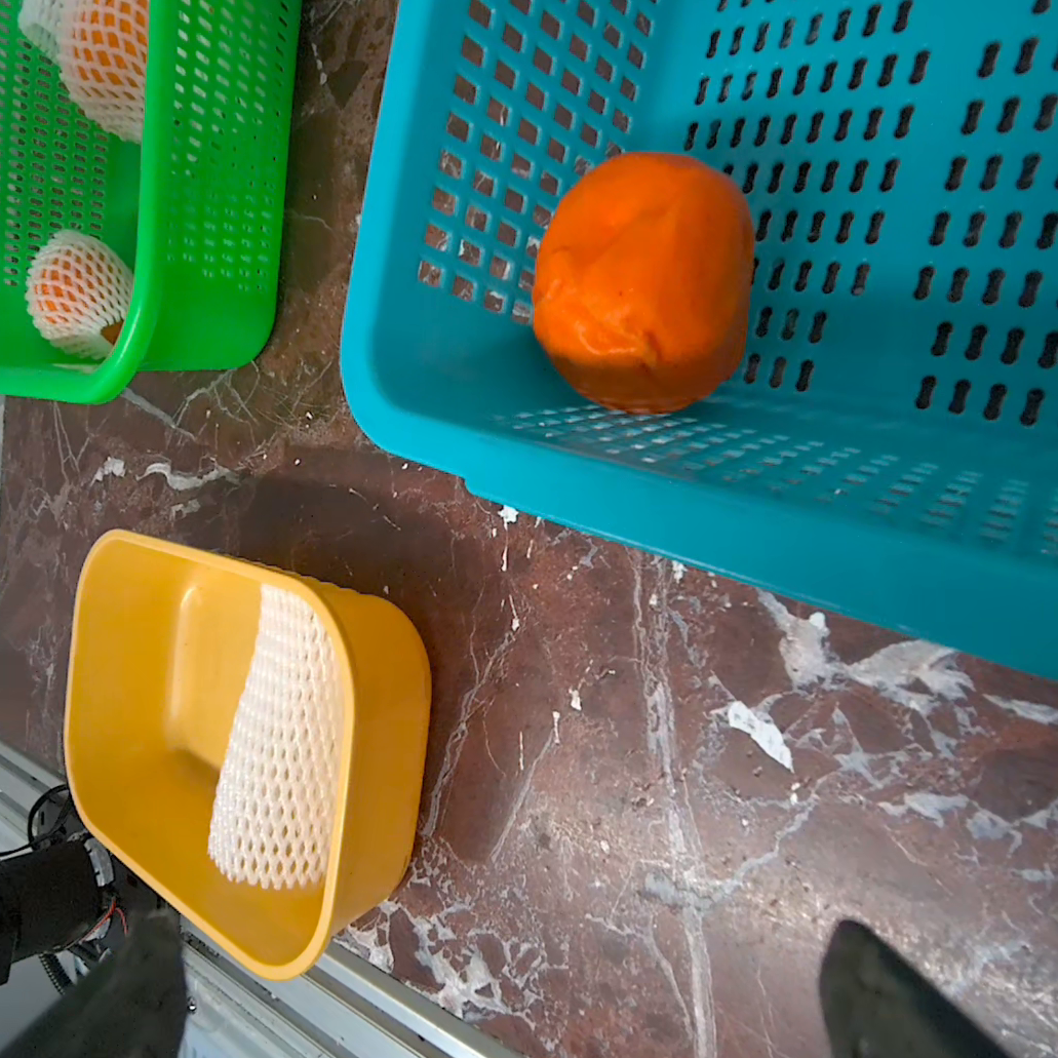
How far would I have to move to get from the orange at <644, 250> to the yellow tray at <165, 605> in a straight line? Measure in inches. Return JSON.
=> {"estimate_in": 14.3}
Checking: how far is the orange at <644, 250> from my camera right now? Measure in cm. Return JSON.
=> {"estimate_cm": 19.7}
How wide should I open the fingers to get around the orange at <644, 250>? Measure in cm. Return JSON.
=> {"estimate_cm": 6.4}
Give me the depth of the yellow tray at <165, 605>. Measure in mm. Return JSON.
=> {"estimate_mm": 436}
